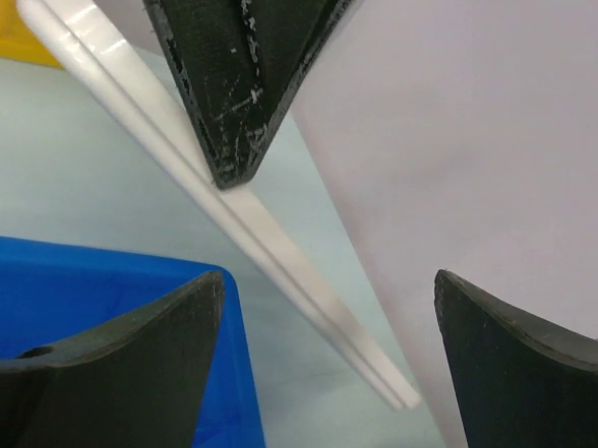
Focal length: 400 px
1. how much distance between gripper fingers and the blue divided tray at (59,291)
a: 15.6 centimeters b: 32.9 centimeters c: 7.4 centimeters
a: 15.6 centimeters
